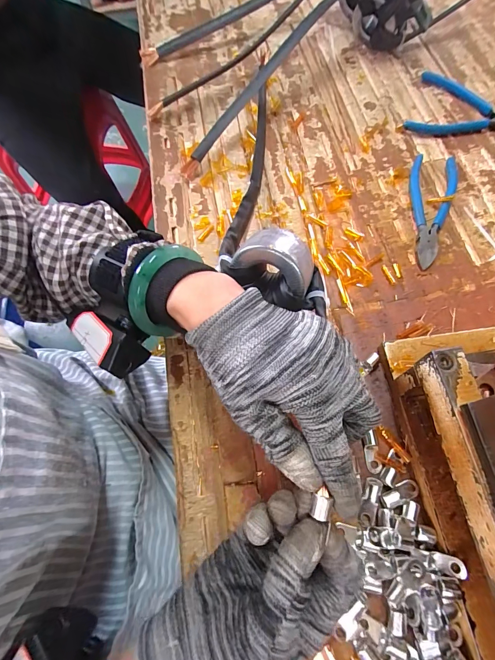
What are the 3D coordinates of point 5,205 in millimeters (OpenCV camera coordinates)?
(-170, -88, 240)

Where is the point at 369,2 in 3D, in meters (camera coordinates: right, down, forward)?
(0.158, -0.416, 0.391)

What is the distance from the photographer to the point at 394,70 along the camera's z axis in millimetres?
419

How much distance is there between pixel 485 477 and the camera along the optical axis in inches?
6.28

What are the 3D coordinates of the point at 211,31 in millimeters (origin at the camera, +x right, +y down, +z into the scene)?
(-46, -417, 448)

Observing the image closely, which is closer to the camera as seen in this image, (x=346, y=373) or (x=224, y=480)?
(x=346, y=373)

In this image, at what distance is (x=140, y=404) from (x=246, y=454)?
0.571 ft

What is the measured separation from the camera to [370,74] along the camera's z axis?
419 mm

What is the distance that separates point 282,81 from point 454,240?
12.38 inches

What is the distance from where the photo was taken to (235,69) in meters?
0.431

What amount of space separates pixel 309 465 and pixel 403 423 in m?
0.117

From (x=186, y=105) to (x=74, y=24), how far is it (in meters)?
0.593

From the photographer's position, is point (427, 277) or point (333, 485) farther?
point (427, 277)

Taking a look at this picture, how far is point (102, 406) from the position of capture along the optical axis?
1.169 feet

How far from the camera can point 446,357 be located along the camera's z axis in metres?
0.188

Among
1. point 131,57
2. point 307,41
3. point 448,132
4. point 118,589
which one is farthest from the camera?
point 131,57

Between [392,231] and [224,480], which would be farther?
[392,231]

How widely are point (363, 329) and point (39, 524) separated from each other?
265 mm

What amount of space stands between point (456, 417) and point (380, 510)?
0.315ft

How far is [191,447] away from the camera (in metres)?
0.261

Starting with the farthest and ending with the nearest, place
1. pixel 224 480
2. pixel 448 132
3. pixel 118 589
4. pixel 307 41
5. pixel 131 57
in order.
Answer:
pixel 131 57, pixel 307 41, pixel 448 132, pixel 118 589, pixel 224 480

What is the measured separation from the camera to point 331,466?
16.4 centimetres

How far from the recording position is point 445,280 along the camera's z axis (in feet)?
0.983
